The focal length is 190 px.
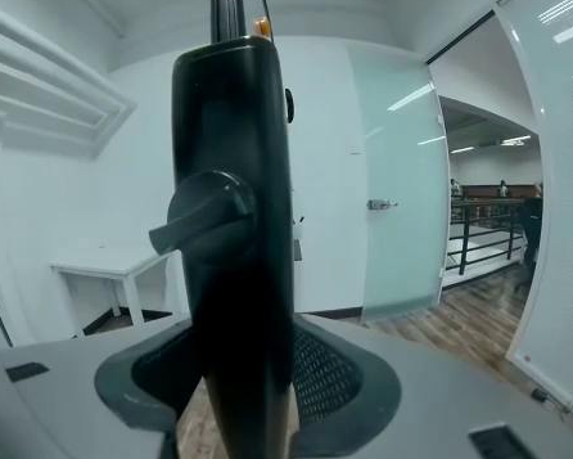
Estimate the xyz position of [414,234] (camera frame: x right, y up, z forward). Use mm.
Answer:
(1154, -55, 1669)

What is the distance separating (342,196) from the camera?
60.90 inches

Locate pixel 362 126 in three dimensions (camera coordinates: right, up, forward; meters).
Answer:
(0.654, 0.821, 1.473)

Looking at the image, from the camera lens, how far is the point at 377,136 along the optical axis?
149.8 cm

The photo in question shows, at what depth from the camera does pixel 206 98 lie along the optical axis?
2.34 inches

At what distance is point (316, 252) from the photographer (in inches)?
63.25

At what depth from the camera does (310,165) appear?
4.857ft

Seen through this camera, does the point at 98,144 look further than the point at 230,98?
Yes

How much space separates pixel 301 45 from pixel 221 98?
6.513 feet

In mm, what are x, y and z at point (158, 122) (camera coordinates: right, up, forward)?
(-1050, 916, 1268)

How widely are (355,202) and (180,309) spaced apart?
1.82 meters

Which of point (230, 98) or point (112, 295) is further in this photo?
point (112, 295)

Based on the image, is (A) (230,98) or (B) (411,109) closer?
(A) (230,98)

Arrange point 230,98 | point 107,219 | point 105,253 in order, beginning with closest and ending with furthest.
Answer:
point 230,98 → point 105,253 → point 107,219

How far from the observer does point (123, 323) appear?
1412mm

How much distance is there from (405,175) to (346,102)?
0.78 meters

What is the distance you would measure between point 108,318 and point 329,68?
3180 millimetres

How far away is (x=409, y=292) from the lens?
5.783ft

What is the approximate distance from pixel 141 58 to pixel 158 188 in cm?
136.2

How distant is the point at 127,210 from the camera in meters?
1.35

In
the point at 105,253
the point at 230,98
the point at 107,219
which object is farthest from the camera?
the point at 107,219

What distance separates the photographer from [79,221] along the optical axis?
1.11 meters

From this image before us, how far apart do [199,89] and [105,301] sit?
2344 millimetres
